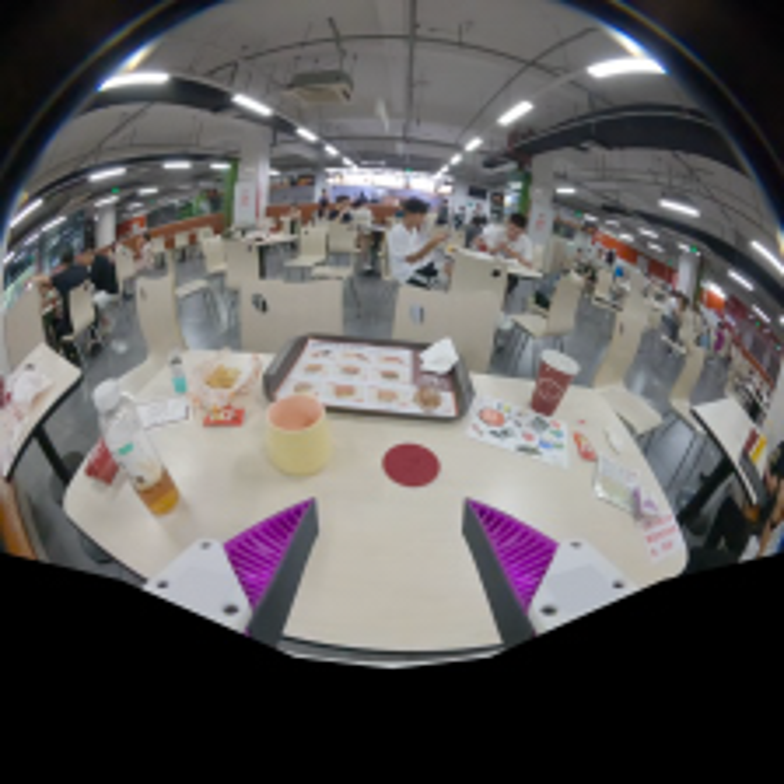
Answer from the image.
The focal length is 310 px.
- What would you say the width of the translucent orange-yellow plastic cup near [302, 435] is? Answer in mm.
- ~84 mm
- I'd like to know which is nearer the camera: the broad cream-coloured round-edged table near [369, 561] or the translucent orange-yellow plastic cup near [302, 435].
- The broad cream-coloured round-edged table
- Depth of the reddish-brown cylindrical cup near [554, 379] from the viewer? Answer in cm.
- ~55.9 cm
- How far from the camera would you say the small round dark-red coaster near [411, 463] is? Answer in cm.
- ~47.5 cm
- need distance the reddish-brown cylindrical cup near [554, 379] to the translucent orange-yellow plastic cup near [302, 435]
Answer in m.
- ~0.485 m
